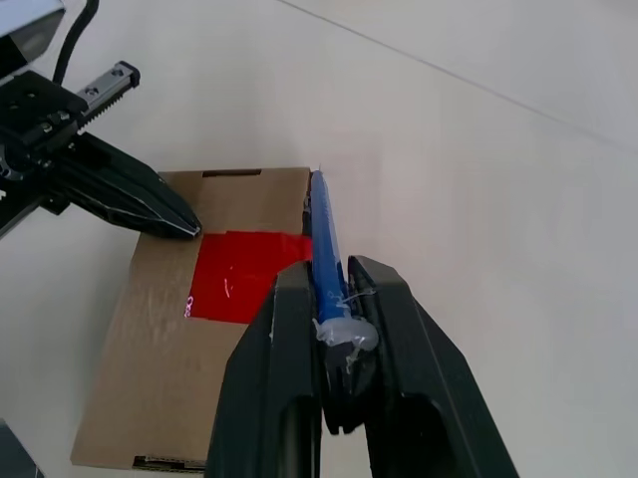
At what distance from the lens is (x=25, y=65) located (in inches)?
6.09

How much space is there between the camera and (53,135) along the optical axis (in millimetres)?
169

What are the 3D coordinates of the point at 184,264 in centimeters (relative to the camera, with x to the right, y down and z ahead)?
(-6.1, 1.3, 18.7)

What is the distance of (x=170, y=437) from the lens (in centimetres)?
15.1

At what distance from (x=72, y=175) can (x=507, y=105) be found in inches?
11.58

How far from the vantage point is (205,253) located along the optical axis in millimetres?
188

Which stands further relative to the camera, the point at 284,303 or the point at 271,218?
the point at 271,218

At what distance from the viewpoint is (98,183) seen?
179 millimetres

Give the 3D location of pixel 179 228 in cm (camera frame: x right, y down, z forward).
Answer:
(-6.3, -0.4, 18.7)

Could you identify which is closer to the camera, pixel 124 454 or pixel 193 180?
pixel 124 454

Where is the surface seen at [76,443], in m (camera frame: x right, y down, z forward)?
(-0.092, 0.081, 0.152)

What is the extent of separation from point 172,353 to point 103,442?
0.133 feet

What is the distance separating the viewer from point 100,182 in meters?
0.179

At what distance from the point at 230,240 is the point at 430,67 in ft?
0.788

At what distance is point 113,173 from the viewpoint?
0.183 metres

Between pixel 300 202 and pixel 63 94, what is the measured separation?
119 millimetres

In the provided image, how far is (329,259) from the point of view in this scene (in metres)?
0.090

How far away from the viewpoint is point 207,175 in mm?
216

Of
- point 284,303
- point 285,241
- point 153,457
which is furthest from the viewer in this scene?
point 285,241

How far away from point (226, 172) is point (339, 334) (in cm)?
16.7

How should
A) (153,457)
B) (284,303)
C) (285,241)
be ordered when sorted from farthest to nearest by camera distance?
(285,241) → (153,457) → (284,303)

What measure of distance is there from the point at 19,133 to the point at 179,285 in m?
0.090
